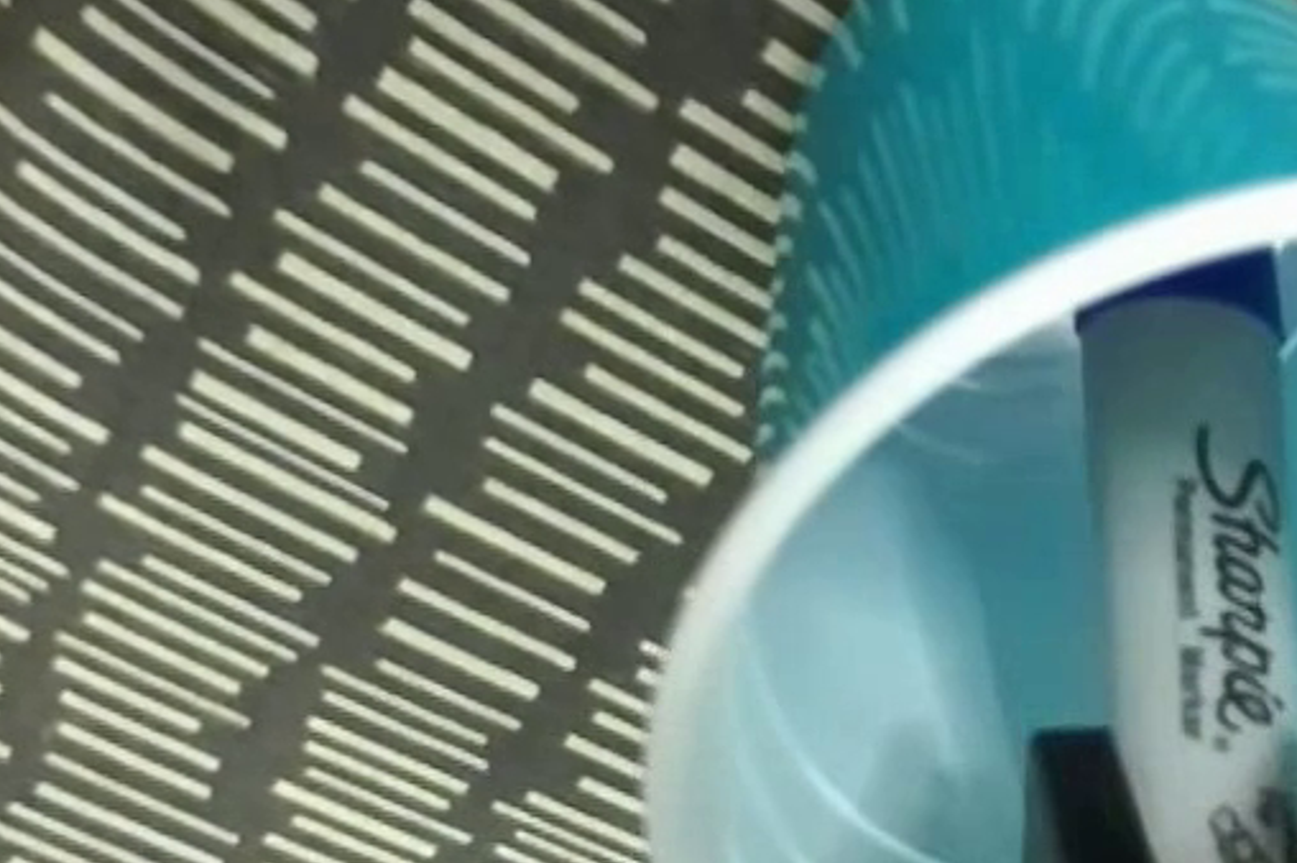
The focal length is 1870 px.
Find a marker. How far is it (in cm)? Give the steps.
Pixel: (1191, 517)
Edge pixels: (1110, 719), (1296, 704)
Apparent size = √((1296 - 1110)² + (719 - 704)²) = 187 px
Actual size ≈ 1.6 cm
Distance = focal length × actual size / apparent size = 1870 × 1.6 / 187 = 16.0 cm
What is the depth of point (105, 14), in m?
0.22
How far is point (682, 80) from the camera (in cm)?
22.5
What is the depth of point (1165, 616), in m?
0.17
